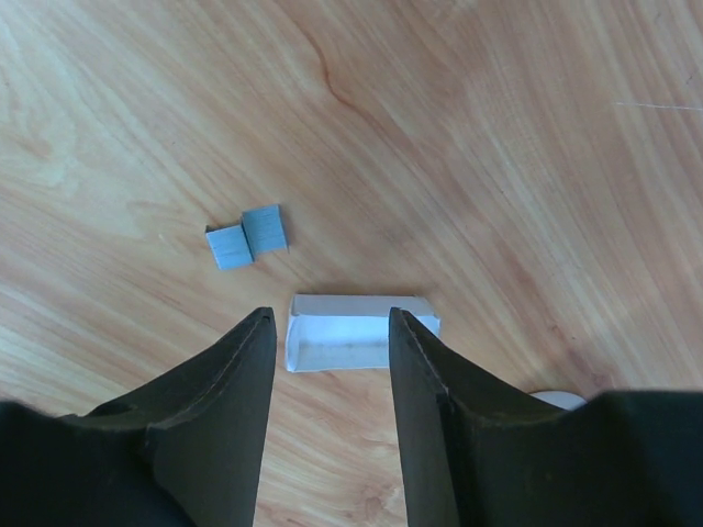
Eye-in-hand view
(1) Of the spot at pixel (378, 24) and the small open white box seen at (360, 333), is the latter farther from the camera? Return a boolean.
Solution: True
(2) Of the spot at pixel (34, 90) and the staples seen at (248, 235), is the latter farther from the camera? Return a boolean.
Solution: True
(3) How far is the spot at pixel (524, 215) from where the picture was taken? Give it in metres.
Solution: 0.182 m.
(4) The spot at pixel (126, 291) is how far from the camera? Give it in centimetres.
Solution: 16.9 cm.
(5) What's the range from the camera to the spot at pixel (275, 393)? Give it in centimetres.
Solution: 21.2 cm.
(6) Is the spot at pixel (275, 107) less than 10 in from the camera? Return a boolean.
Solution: True
